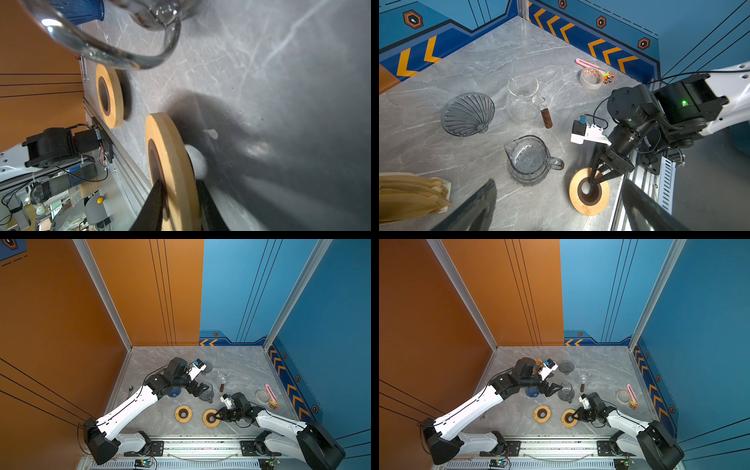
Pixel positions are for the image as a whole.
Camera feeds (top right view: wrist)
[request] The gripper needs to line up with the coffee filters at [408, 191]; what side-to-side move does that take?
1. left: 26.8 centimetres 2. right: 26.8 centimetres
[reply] 1
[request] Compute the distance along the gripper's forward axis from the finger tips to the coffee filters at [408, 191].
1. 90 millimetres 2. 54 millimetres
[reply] 1
